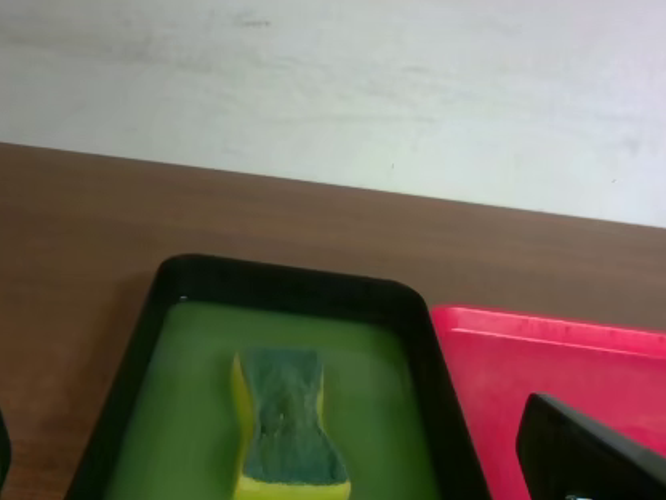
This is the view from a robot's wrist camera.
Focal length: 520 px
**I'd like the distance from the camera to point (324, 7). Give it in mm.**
That's 534mm.

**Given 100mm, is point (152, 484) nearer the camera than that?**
nope

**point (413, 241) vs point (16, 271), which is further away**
The more distant is point (413, 241).

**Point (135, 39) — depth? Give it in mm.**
About 533mm.

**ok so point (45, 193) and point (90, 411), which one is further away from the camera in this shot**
I think point (45, 193).

